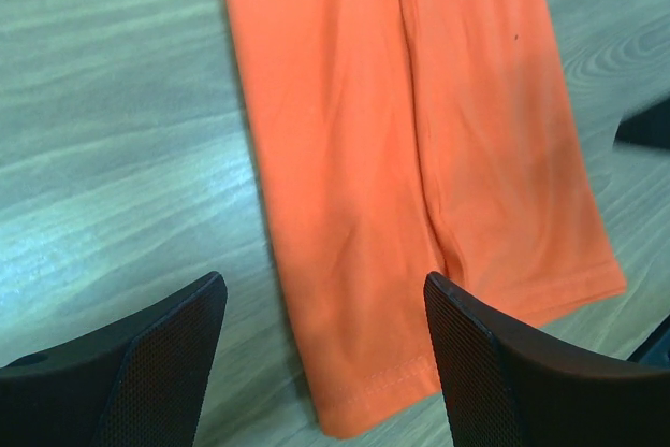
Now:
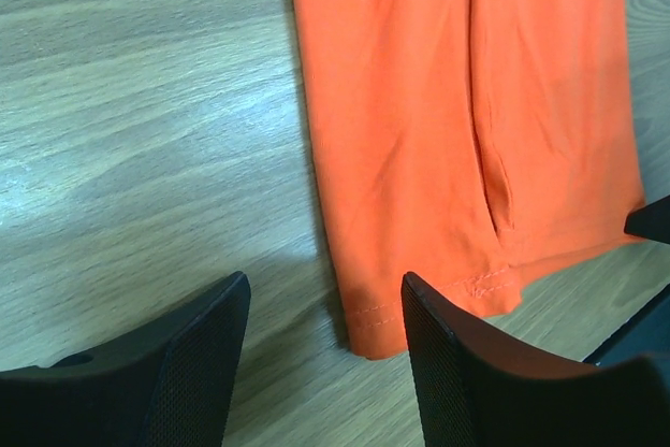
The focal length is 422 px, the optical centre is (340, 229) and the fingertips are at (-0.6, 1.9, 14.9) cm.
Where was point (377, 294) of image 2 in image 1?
[343, 375]
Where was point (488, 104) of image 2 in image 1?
[436, 186]
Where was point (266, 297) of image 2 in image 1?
[238, 385]
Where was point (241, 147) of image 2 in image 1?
[207, 252]
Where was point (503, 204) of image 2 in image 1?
[458, 276]
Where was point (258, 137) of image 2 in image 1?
[223, 241]
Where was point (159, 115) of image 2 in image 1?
[133, 233]
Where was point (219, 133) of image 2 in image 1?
[187, 242]
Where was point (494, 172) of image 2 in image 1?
[447, 247]
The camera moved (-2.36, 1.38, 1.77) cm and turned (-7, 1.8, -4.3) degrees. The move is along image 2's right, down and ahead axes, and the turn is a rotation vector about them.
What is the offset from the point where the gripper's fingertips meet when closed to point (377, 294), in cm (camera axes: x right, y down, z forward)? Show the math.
Match in image 1: (343, 375)
Lens distortion: small
With the camera's turn undone = (343, 375) rotated by (7, -1.8, 4.3) degrees = (321, 319)
Disparity in x = 321 − 377 = -56 px
Pixels from centre = 321 − 340 = -19 px
Depth = (focal length × move right − pixels from centre × move ahead) / disparity = (422 × (-2.36) − (-19) × 1.77) / (-56) = (-995.92 − (-33.63)) / (-56) = -962.29 / (-56) = 17.2 cm
Right of the camera = (x − centre x) × depth / focal length = (377 − 340) × 17.2 / 422 = 1.5 cm
Down from the camera = (y − centre y) × depth / focal length = (294 − 229) × 17.2 / 422 = 2.6 cm
From the fingertips = (right, down, depth) − fingertips = (1.5, 2.6, 17.2) − (-0.6, 1.9, 14.9) = (2.1, 0.7, 2.3) cm
Between the fingers? no
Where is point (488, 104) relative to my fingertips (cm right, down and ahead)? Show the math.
Match in image 1: (436, 186)
Lens distortion: small
With the camera's turn undone = (436, 186) rotated by (7, -1.8, 4.3) degrees = (429, 140)
Disparity in x = 429 − 488 = -59 px
Pixels from centre = 429 − 340 = 89 px
Depth = (focal length × move right − pixels from centre × move ahead) / disparity = (422 × (-2.36) − 89 × 1.77) / (-59) = (-995.92 − 157.53) / (-59) = -1153.45 / (-59) = 19.6 cm
Right of the camera = (x − centre x) × depth / focal length = (488 − 340) × 19.6 / 422 = 6.9 cm
Down from the camera = (y − centre y) × depth / focal length = (104 − 229) × 19.6 / 422 = -5.8 cm
From the fingertips = (right, down, depth) − fingertips = (6.9, -5.8, 19.6) − (-0.6, 1.9, 14.9) = (7.5, -7.7, 4.7) cm
Between the fingers? no
